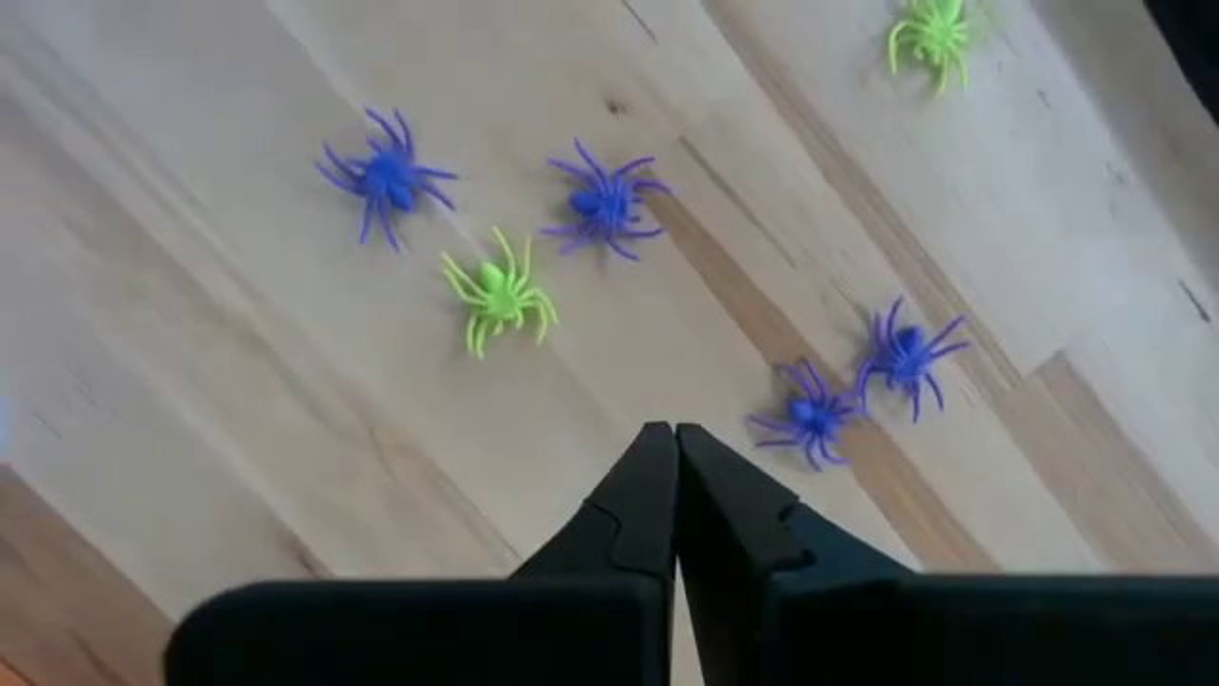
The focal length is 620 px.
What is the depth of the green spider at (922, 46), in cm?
17.1
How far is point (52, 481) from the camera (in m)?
0.17
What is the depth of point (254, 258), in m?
0.16
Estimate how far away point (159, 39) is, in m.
0.15
